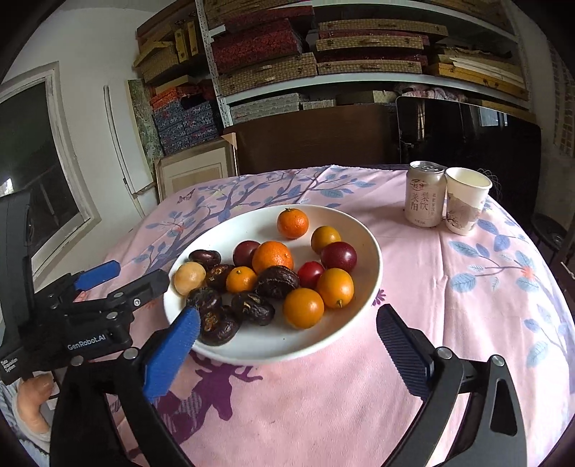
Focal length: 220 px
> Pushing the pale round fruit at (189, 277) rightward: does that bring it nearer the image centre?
yes
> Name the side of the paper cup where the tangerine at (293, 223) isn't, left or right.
right
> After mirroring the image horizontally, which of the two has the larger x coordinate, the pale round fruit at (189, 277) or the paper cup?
the pale round fruit
